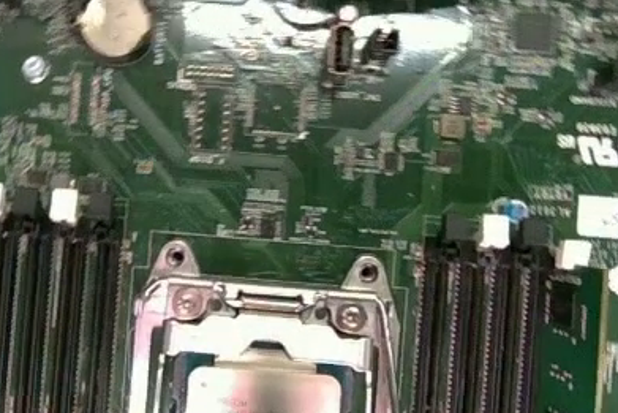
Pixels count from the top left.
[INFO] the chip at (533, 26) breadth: 0.013 m
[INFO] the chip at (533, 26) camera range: 0.183 m
